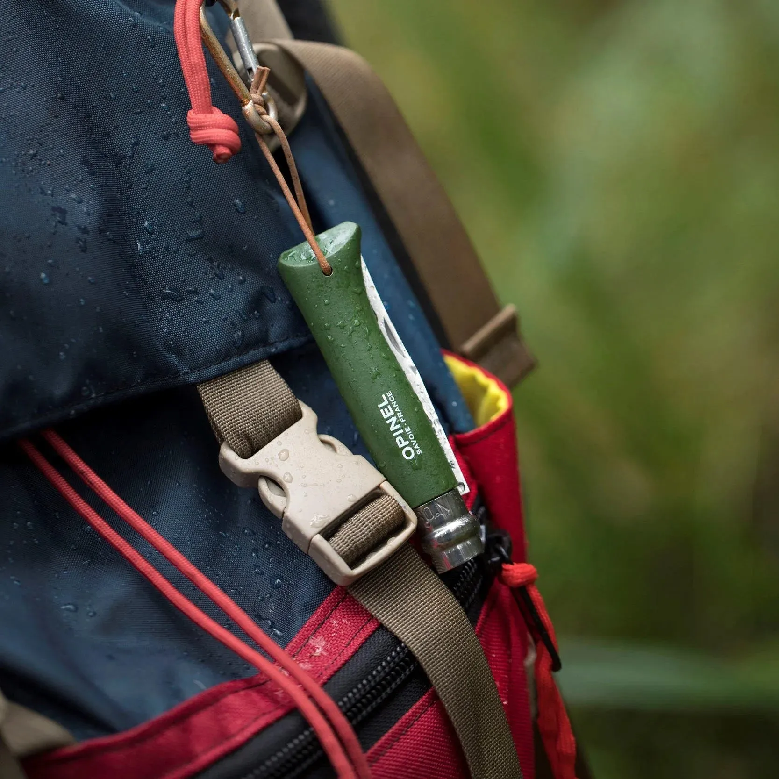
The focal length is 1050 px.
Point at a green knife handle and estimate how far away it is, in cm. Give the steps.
Position in the image: (365, 364)
Edge pixels: (307, 243), (428, 500)
Apparent size = √((428 - 307)² + (500 - 243)²) = 284 px
Real size ≈ 8.2 cm
Depth = focal length × real size / apparent size = 1050 × 8.2 / 284 = 30.3 cm
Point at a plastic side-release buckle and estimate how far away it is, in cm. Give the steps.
Position in the image: (317, 491)
Edge pixels: (224, 443), (392, 554)
Apparent size = √((392 - 224)² + (554 - 443)²) = 201 px
Real size ≈ 5.6 cm
Depth = focal length × real size / apparent size = 1050 × 5.6 / 201 = 29.3 cm
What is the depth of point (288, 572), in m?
0.297
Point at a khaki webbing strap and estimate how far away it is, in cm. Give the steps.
Position in the image: (418, 208)
Edge pixels: (321, 43), (517, 379)
Apparent size = √((517 - 321)² + (379 - 43)²) = 389 px
Real size ≈ 14.4 cm
Depth = focal length × real size / apparent size = 1050 × 14.4 / 389 = 38.9 cm
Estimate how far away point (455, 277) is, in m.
0.394
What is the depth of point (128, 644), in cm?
28.0
